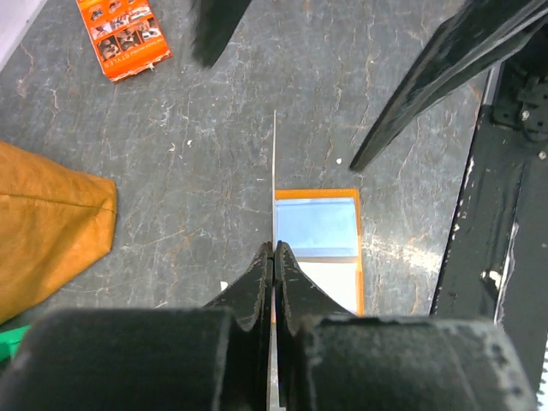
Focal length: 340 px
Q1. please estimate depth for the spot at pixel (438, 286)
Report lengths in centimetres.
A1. approx. 38.0 cm

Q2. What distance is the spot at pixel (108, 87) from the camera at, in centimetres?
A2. approx. 49.8 cm

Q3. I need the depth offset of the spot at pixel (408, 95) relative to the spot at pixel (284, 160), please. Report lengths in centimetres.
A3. approx. -33.3 cm

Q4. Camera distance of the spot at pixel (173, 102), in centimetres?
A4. approx. 47.9 cm

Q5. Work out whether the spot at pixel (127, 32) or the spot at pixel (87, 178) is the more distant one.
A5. the spot at pixel (127, 32)

